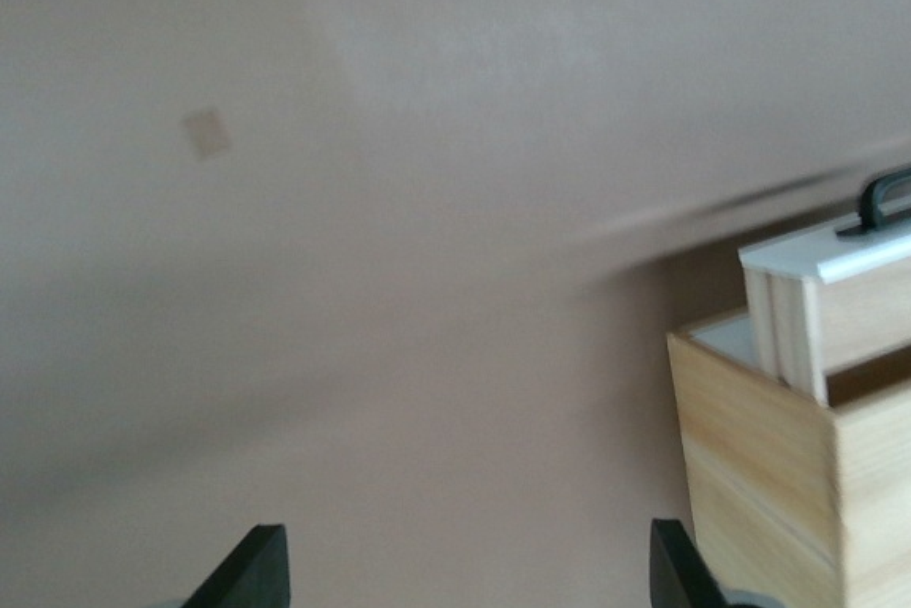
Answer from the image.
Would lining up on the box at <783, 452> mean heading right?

yes

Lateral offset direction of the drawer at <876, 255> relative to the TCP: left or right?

I'd say right.

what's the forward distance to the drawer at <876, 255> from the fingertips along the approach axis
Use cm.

Looks like 21.7 cm.

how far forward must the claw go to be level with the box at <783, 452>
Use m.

0.273 m or so.

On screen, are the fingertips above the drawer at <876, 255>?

No.

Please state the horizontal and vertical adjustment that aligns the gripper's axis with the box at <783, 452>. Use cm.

Go 20.7 cm right and 7.1 cm down.

